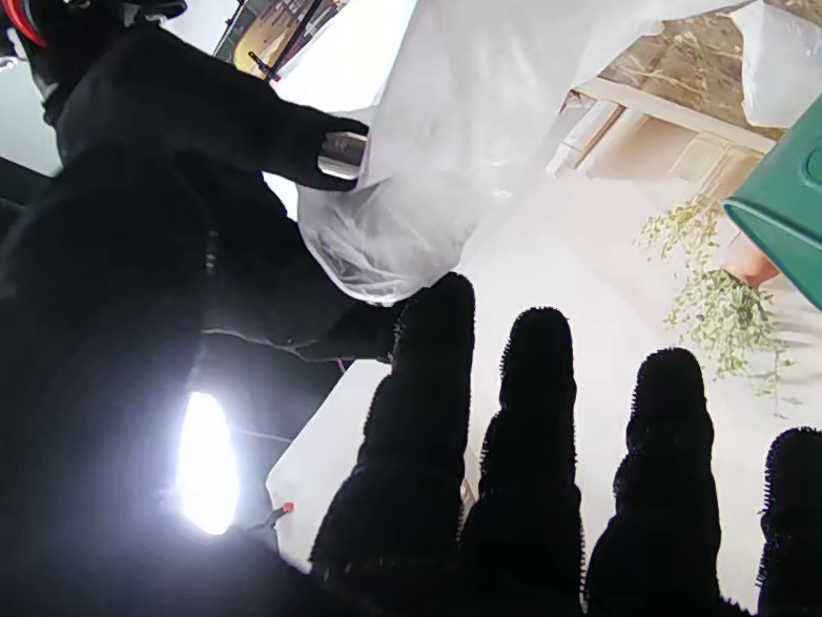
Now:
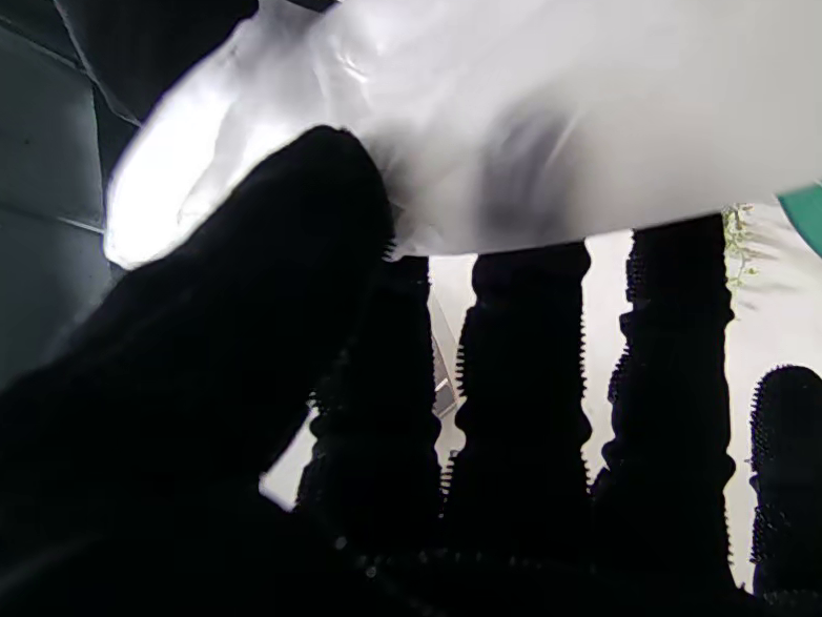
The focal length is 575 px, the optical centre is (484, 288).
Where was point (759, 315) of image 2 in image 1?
[805, 409]
